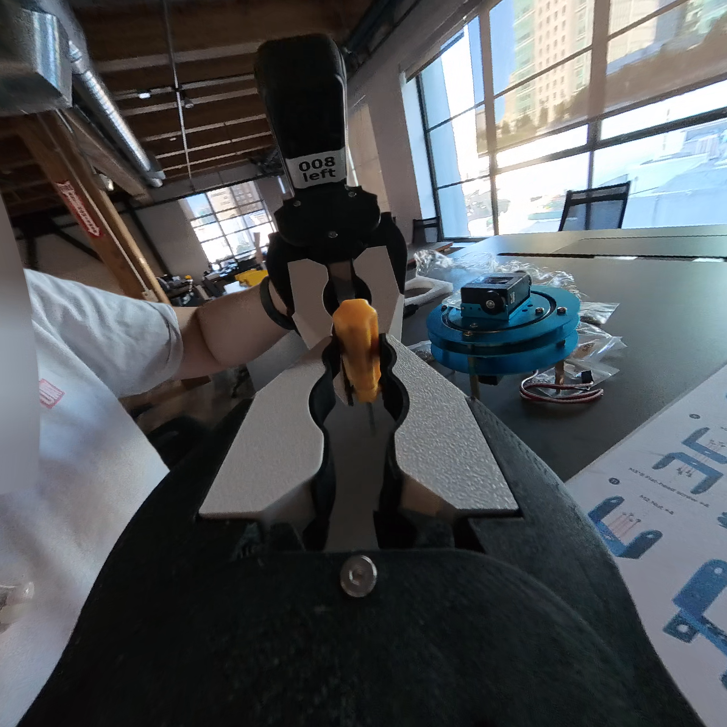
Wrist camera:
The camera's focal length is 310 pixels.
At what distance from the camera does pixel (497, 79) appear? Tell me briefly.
About 11 feet.
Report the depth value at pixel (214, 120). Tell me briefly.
Approximately 16 feet.
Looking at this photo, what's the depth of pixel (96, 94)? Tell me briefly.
The camera is 9 feet from pixel (96, 94).
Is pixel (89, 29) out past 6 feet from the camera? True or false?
true
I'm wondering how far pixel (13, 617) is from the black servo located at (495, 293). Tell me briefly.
Straight line: 1 foot.
